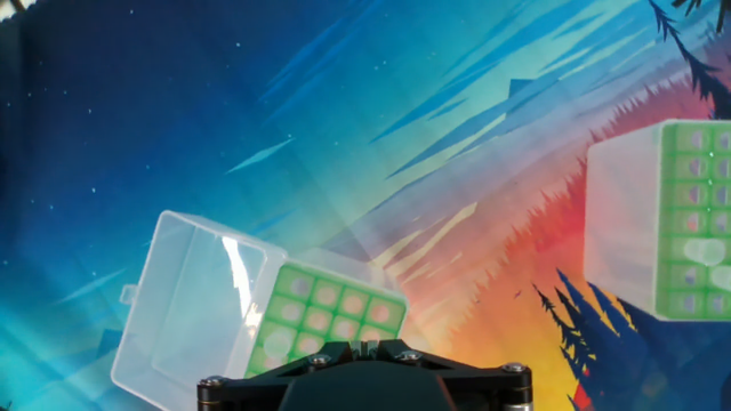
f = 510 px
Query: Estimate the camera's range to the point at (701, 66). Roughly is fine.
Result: I'd say 45 centimetres.
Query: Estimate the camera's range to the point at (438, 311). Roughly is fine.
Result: I'd say 46 centimetres.
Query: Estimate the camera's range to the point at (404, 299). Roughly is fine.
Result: I'd say 32 centimetres.
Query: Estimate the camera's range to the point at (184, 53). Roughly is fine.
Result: I'd say 45 centimetres.
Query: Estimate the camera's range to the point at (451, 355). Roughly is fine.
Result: I'd say 46 centimetres.
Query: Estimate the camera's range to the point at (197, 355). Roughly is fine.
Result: I'd say 43 centimetres.
